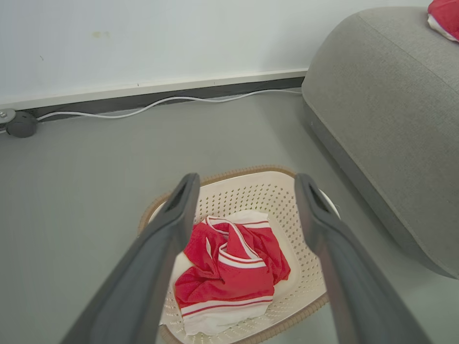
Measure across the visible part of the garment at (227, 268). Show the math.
Physical size: about 18.6 cm
Edge pixels: (174, 290), (279, 247)
Apparent size = sqrt((279 - 174)^2 + (290 - 247)^2) = 113 px
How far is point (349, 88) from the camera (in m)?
0.450
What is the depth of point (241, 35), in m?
0.558
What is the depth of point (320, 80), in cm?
51.6
